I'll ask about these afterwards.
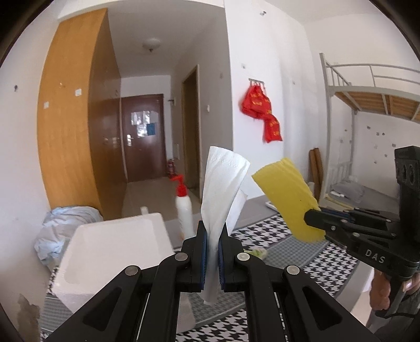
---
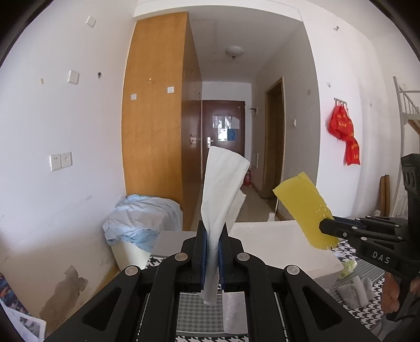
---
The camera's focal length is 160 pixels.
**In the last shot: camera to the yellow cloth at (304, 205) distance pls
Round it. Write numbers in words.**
Seventeen centimetres

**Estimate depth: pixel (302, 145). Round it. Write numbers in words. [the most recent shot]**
One hundred fifty-three centimetres

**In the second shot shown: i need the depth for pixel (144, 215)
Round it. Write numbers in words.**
One hundred fifteen centimetres

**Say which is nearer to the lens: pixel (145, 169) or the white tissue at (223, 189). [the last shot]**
The white tissue at (223, 189)

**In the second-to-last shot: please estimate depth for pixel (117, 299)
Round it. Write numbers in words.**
Five centimetres

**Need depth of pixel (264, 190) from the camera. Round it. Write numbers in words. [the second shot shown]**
Two hundred ninety-one centimetres

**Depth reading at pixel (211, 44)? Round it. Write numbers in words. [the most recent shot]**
One hundred seventy-two centimetres

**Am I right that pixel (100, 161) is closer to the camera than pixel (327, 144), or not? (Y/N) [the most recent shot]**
Y

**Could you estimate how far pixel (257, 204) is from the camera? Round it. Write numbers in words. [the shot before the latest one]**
Sixty-six centimetres

